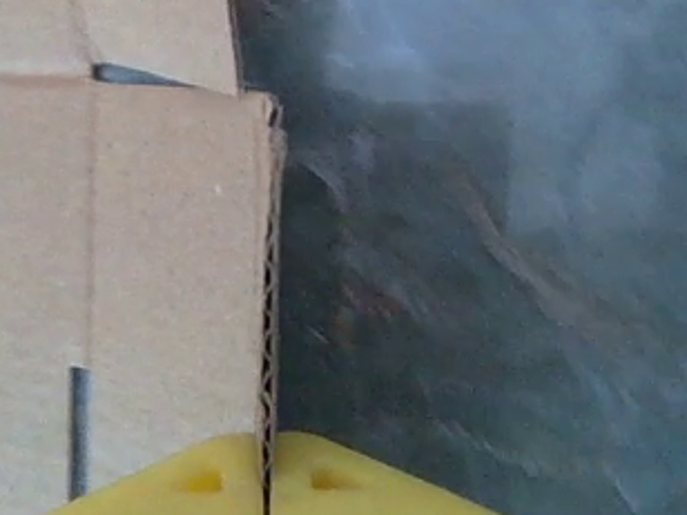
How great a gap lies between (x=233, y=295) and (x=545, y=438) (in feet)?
0.159

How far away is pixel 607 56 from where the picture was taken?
0.112 meters

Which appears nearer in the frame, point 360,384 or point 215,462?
point 215,462

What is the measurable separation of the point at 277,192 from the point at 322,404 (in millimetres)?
33

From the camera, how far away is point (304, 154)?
0.129 meters

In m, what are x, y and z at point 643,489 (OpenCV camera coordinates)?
(0.038, 0.029, 0.120)

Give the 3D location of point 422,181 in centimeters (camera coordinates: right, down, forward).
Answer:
(1.1, -1.1, 12.4)

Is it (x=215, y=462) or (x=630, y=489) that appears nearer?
(x=215, y=462)

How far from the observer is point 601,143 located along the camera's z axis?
0.374 ft

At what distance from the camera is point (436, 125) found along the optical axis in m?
0.121

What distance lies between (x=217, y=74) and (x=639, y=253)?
0.063 m

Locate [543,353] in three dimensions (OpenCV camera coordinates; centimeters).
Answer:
(2.6, 1.2, 12.2)

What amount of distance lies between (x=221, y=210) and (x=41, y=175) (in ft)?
0.119

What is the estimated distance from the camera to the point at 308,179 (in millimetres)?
130

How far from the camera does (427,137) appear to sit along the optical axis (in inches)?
4.81

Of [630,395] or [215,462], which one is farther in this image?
[630,395]

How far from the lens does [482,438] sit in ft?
0.417

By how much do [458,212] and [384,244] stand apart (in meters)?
0.012

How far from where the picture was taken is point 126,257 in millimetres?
141

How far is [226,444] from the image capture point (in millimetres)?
89

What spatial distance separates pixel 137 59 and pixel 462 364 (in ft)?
0.222
